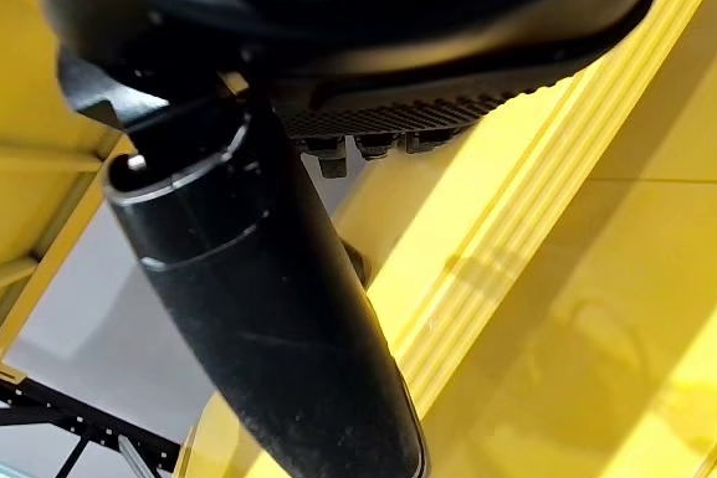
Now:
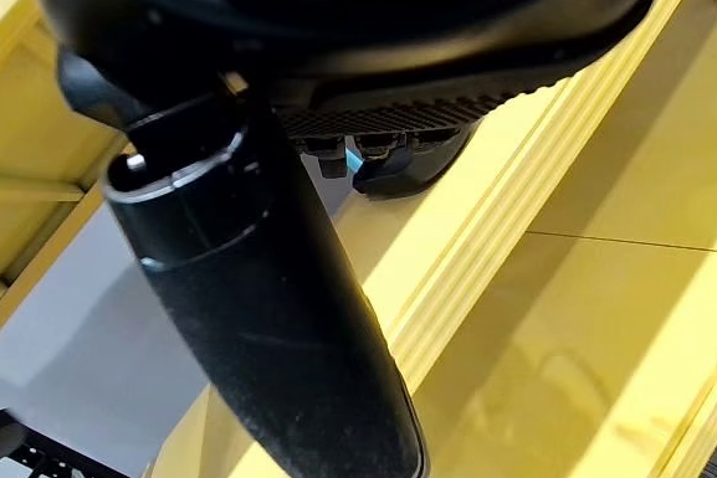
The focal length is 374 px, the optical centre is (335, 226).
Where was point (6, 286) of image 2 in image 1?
[37, 261]
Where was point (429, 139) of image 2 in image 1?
on the gripper
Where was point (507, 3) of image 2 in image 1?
on the gripper
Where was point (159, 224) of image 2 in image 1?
on the gripper
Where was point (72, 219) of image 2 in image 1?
[93, 191]
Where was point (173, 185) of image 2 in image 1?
on the gripper
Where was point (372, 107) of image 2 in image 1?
on the gripper
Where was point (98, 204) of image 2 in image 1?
hidden
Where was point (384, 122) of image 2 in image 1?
on the gripper
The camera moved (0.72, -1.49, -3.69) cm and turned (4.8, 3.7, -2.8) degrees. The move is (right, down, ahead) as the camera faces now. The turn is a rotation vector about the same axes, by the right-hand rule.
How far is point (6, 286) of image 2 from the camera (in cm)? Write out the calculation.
Match in image 1: (37, 261)
Lens distortion: small
Corrected for the turn = (37, 261) rotated by (-4.8, -3.7, 2.8) degrees = (-10, 280)
Disparity in x = -10 - 6 = -16 px
Pixels from centre = -10 - 335 = -345 px
Depth = (focal length * move right - pixels from centre * move ahead) / disparity = (374 * 0.72 - (-345) * (-3.69)) / (-16) = (269.28 - 1273.05) / (-16) = -1003.77 / (-16) = 62.7 cm
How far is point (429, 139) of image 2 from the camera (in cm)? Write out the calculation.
Match in image 1: it moves with the camera, so can't triangulate
Depth by eye: about 9.5 cm
